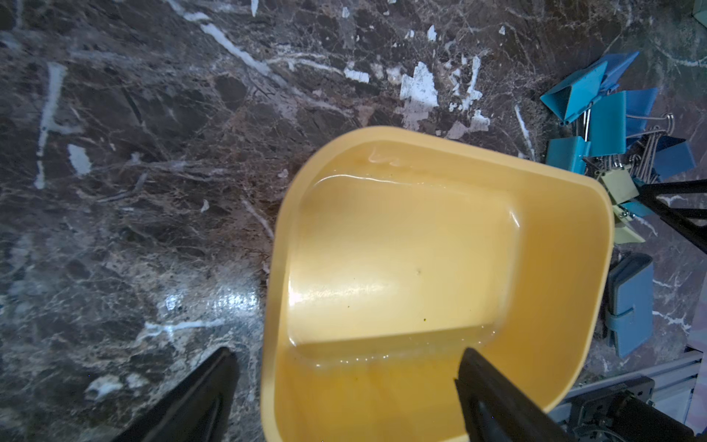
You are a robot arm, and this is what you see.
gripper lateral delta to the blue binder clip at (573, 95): 19 cm right.
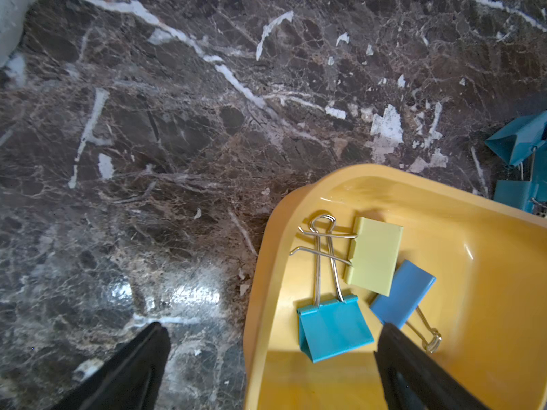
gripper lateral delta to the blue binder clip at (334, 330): 4 cm right.
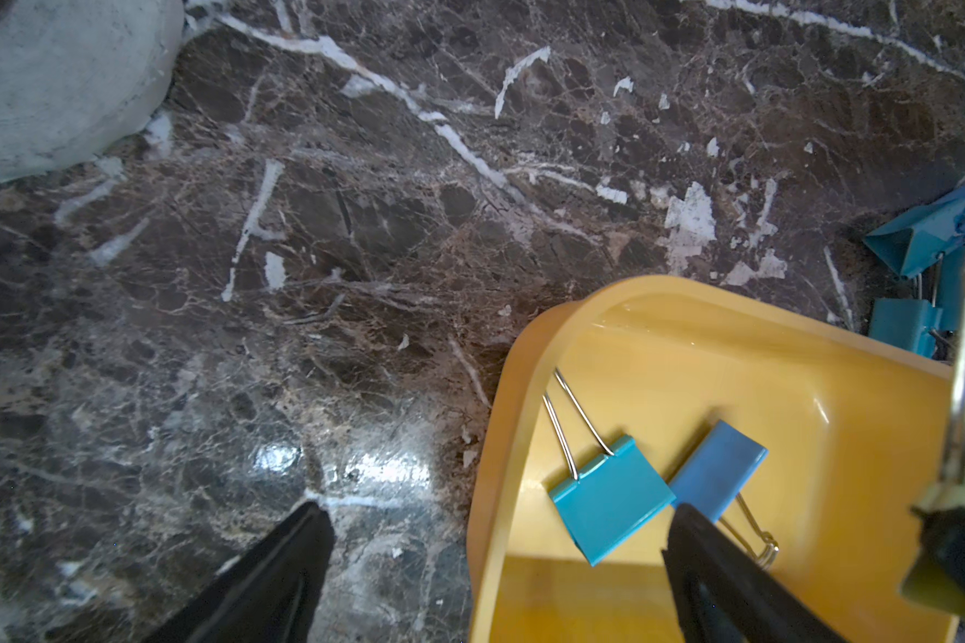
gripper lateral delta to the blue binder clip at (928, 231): 25 cm right.
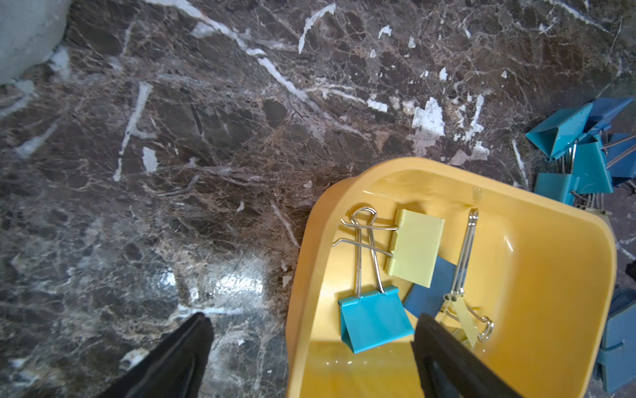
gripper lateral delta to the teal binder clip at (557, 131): 22 cm right.
